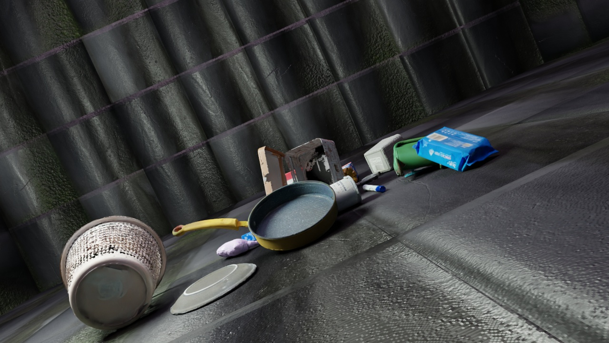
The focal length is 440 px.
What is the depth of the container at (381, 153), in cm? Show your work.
Endpoints: (364, 157), (402, 139)
Real size ≈ 13.4 cm
Size in pixels = √((402 − 364)² + (157 − 139)²) = 42 px
Depth = focal length × real size / size in pixels = 440 × 13.4 / 42 = 140.4 cm
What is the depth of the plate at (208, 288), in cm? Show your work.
Endpoints: (170, 311), (255, 264)
Real size ≈ 18.7 cm
Size in pixels = √((255 − 170)² + (311 − 264)²) = 97 px
Depth = focal length × real size / size in pixels = 440 × 18.7 / 97 = 84.8 cm
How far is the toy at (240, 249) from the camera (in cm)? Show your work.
Endpoints: (218, 255), (256, 240)
Real size ≈ 10.2 cm
Size in pixels = √((256 − 218)² + (255 − 240)²) = 41 px
Depth = focal length × real size / size in pixels = 440 × 10.2 / 41 = 109.5 cm
